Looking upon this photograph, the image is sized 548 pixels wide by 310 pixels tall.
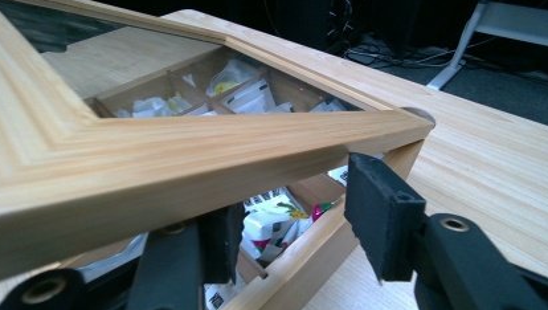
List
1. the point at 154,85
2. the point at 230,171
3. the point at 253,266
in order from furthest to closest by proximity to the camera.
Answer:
the point at 154,85 → the point at 253,266 → the point at 230,171

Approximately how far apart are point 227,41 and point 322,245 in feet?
0.819

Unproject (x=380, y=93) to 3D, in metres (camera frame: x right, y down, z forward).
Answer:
(0.143, -0.083, 0.387)

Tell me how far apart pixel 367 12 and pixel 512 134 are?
1876mm

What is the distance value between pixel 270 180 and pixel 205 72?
0.245 metres

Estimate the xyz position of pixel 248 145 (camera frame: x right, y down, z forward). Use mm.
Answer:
(-7, -3, 80)

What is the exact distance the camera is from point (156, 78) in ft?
0.879

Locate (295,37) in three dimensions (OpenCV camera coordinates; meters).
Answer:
(0.124, -0.667, 1.636)

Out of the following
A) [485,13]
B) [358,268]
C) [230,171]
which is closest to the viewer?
[230,171]

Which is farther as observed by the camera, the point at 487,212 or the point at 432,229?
the point at 487,212

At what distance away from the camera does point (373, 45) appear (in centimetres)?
197.1

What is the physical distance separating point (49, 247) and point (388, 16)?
1.963m

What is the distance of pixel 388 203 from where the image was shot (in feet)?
0.234

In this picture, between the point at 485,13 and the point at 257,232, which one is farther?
the point at 485,13

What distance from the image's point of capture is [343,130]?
0.126 m

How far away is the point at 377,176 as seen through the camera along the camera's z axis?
82 mm

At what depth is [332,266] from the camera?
0.195 m

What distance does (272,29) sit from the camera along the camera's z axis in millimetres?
1582

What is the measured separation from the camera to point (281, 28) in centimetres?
159.2

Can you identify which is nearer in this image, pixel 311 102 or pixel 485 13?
pixel 311 102

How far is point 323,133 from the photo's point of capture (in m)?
0.109

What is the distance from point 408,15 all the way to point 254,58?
1497 mm

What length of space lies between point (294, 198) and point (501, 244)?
173 mm
